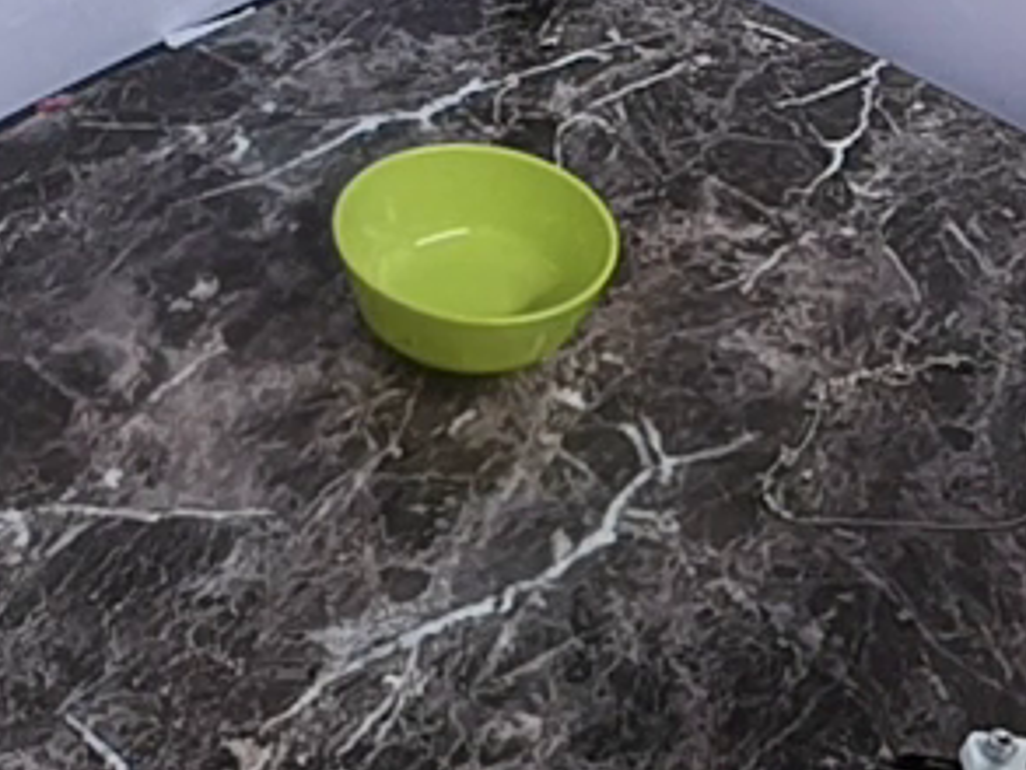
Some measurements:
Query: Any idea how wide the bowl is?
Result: 0.109 meters
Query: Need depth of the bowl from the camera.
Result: 0.519 meters
